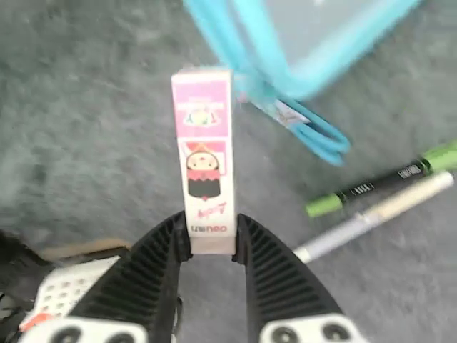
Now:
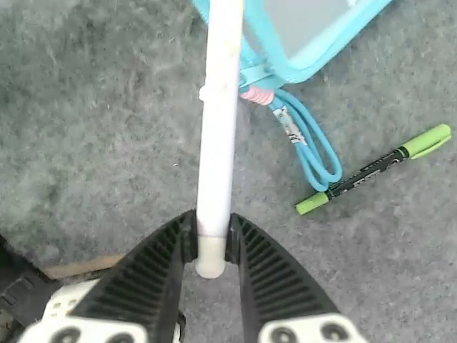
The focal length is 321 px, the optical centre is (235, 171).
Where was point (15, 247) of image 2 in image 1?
[6, 231]
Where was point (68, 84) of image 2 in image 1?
[48, 57]
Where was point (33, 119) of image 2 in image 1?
[13, 96]
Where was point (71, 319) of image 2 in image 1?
on the gripper
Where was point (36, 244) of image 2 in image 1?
[27, 227]
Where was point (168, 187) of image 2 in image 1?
[160, 169]
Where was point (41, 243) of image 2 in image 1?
[31, 225]
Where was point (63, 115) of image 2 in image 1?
[44, 91]
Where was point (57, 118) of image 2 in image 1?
[38, 96]
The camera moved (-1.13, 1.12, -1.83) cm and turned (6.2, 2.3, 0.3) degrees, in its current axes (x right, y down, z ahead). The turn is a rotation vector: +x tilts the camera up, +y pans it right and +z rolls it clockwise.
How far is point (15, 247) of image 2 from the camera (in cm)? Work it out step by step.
Match in image 1: (6, 231)
Lens distortion: small
With the camera's turn undone = (6, 231) rotated by (-6.2, -2.3, -0.3) degrees = (-20, 272)
Parallax in x = -20 - 15 = -35 px
Pixels from centre = -20 - 235 = -255 px
Depth = (focal length * move right - pixels from centre * move ahead) / parallax = (321 * (-1.13) - (-255) * (-1.83)) / (-35) = (-362.73 - 466.65) / (-35) = -829.38 / (-35) = 23.7 cm
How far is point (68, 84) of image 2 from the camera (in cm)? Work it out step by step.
Match in image 1: (48, 57)
Lens distortion: small
With the camera's turn undone = (48, 57) rotated by (-6.2, -2.3, -0.3) degrees = (36, 94)
Parallax in x = 36 - 68 = -32 px
Pixels from centre = 36 - 235 = -199 px
Depth = (focal length * move right - pixels from centre * move ahead) / parallax = (321 * (-1.13) - (-199) * (-1.83)) / (-32) = (-362.73 - 364.17) / (-32) = -726.9 / (-32) = 22.7 cm
